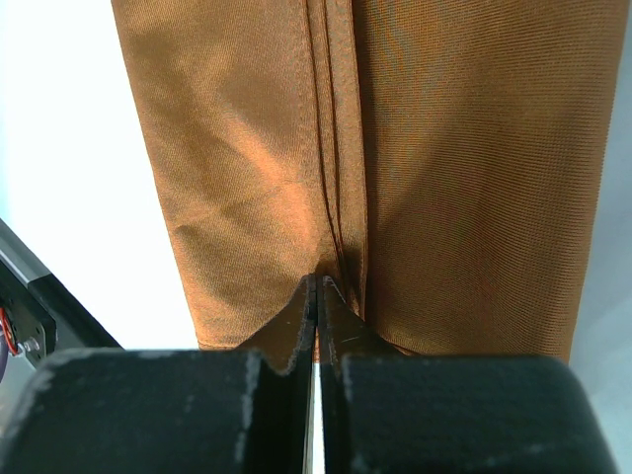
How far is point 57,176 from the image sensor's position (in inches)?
9.66

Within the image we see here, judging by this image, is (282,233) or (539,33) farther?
(282,233)

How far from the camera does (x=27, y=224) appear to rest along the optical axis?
0.969ft

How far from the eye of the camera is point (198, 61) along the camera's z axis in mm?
143

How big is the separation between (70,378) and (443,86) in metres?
0.107

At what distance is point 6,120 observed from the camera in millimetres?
256

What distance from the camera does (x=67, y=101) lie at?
8.34 inches

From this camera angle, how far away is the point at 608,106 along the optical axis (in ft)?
0.277

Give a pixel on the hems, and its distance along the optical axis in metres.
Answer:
[336,148], 0.127 metres

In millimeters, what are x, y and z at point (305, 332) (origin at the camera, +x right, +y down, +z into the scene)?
(-4, 22, 93)

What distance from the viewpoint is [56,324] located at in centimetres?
32.8

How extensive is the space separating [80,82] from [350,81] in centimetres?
16.2

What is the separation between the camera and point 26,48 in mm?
216

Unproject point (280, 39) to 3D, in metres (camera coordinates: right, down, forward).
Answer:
(-0.013, -0.065, 0.125)

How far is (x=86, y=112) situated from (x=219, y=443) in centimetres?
22.8

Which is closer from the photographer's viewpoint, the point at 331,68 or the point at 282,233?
the point at 331,68

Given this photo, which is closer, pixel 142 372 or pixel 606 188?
pixel 142 372
